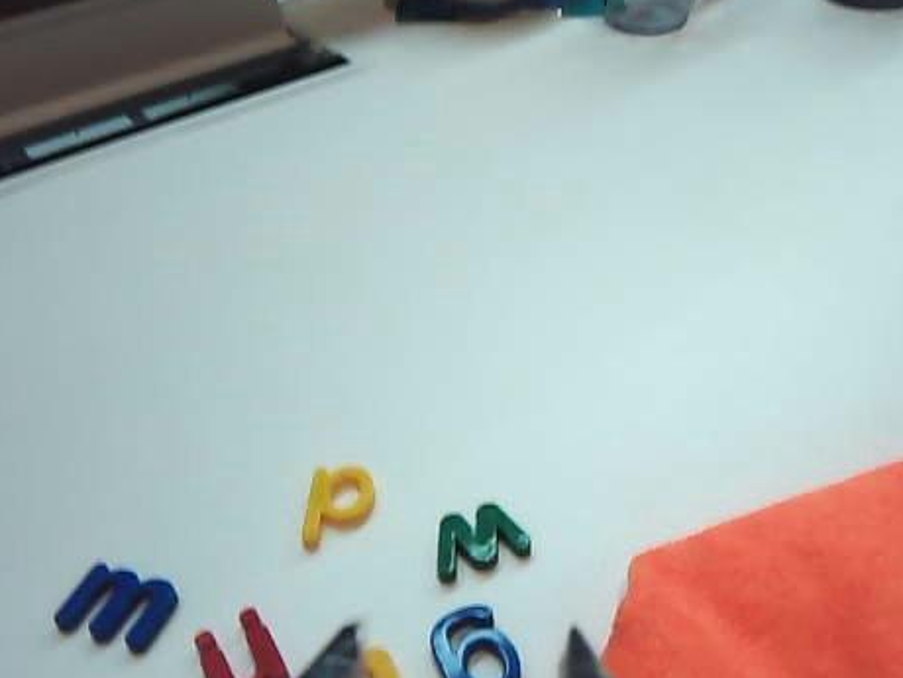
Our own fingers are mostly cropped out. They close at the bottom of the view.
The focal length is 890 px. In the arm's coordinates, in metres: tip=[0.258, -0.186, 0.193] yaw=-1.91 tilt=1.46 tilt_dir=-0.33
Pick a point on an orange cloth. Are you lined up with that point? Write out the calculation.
Orange cloth: at (884, 620)
Going straight down, the gripper lands: below the image
Gap right in the image: about 0.093 m
Gap up in the image: about 0.106 m
Image right, in the arm's axes = (cos(yaw), sin(yaw)) = (cos(-1.91), sin(-1.91)) = (-0.333, -0.943)
Image up, in the arm's axes = (-sin(yaw), cos(yaw)) = (0.943, -0.333)
Move = gap right * image right + gap up * image up = 0.093 * (-0.333, -0.943) + 0.106 * (0.943, -0.333) = (0.069, -0.123) m
New position = tip + move = (0.258, -0.186) + (0.069, -0.123) = (0.327, -0.309) m
Length of the move = sqrt(0.069^2 + (-0.123)^2) = 0.141 m
Lined up (within 0.02 m)? 0.141 >= 0.02, so no
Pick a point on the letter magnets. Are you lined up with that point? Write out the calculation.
Letter magnets: at (336, 500)
Going straight down, the gripper lands: below the image
Gap right in the image: about -0.081 m
Gap up in the image: about 0.164 m
Image right, in the arm's axes = (cos(yaw), sin(yaw)) = (cos(-1.91), sin(-1.91)) = (-0.333, -0.943)
Image up, in the arm's axes = (-sin(yaw), cos(yaw)) = (0.943, -0.333)
Move = gap right * image right + gap up * image up = -0.081 * (-0.333, -0.943) + 0.164 * (0.943, -0.333) = (0.182, 0.022) m
New position = tip + move = (0.258, -0.186) + (0.182, 0.022) = (0.440, -0.164) m
Length of the move = sqrt(0.182^2 + 0.022^2) = 0.183 m
Lined up (within 0.02 m)? 0.183 >= 0.02, so no
